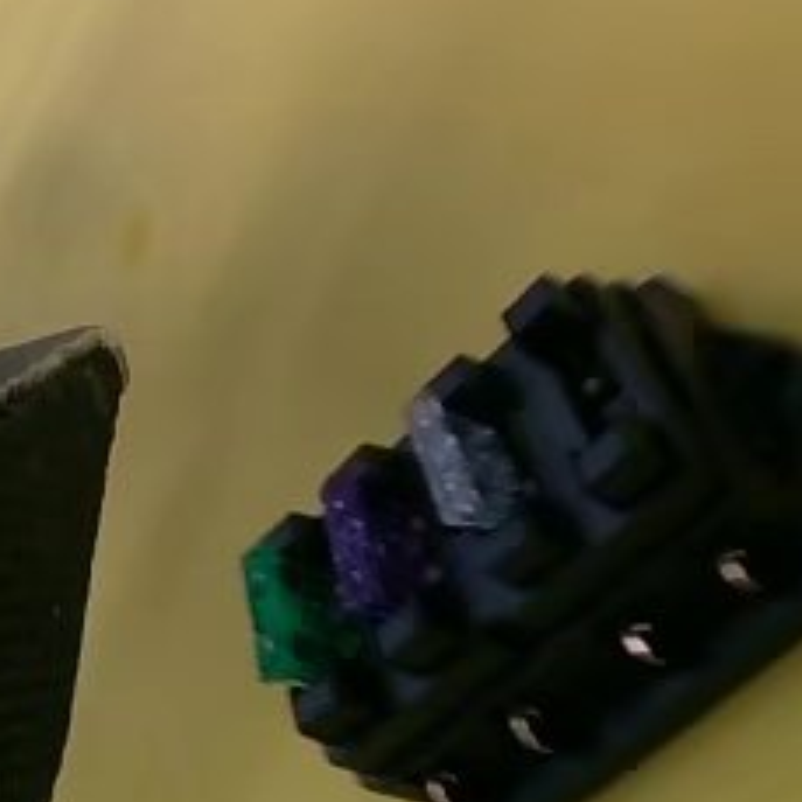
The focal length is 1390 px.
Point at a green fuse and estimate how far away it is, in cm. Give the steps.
Position in the image: (302, 632)
Opposite edges: (286, 521), (311, 680)
Size in the image = sqrt((311 - 286)**2 + (680 - 521)**2) = 161 px
Physical size ~ 2.0 cm
Distance from the camera = focal length * physical size / size in the image = 1390 * 2.0 / 161 = 17.3 cm
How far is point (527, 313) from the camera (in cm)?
15.9
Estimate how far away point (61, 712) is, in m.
0.088
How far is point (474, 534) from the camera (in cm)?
15.3
